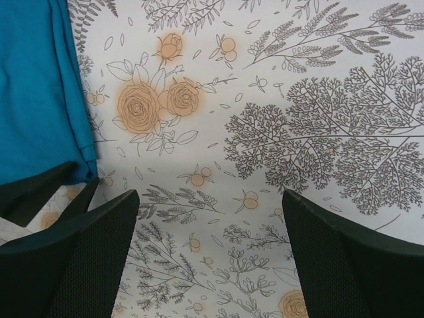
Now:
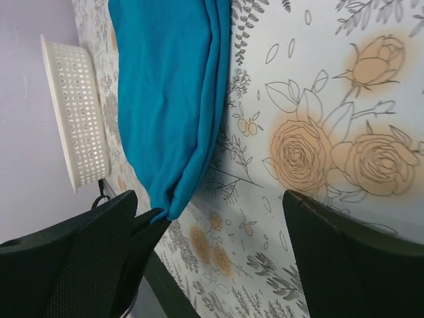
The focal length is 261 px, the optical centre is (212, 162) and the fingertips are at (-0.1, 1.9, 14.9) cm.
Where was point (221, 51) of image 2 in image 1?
[68, 39]
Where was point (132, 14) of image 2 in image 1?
out of view
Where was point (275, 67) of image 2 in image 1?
[112, 52]
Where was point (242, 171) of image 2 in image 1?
[96, 134]
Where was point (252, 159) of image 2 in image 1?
[103, 122]
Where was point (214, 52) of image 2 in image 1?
[62, 37]
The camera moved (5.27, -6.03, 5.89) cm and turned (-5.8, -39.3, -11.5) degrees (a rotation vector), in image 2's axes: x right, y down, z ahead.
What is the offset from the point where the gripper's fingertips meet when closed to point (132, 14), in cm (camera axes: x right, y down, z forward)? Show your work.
Match in image 1: out of view, so can't triangulate
Depth by eye ~ 23.8 cm
Right of the camera = (x - centre x) * depth / focal length = (132 - 212) * 23.8 / 261 = -7.3 cm
Down from the camera = (y - centre y) * depth / focal length = (14 - 162) * 23.8 / 261 = -13.5 cm
Offset = (right, down, depth) - fingertips = (-7.3, -13.5, 23.8) - (-0.1, 1.9, 14.9) = (-7.2, -15.4, 8.9) cm
Between the fingers? no
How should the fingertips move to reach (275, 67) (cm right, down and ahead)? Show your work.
Match in image 1: (112, 52)
Lens distortion: small
Without the rotation = (112, 52) rotated by (5.8, 39.3, 11.5) degrees = (326, 17)
Parallax in x = 326 - 275 = 51 px
Pixels from centre = 326 - 212 = 114 px
Depth = (focal length * move right - pixels from centre * move ahead) / parallax = (261 * 5.27 - 114 * 5.89) / 51 = (1375.47 - 671.46) / 51 = 704.01 / 51 = 13.8 cm
Right of the camera = (x - centre x) * depth / focal length = (275 - 212) * 13.8 / 261 = 3.3 cm
Down from the camera = (y - centre y) * depth / focal length = (67 - 162) * 13.8 / 261 = -5.0 cm
Offset = (right, down, depth) - fingertips = (3.3, -5.0, 13.8) - (-0.1, 1.9, 14.9) = (3.4, -6.9, -1.1) cm
Between the fingers? no
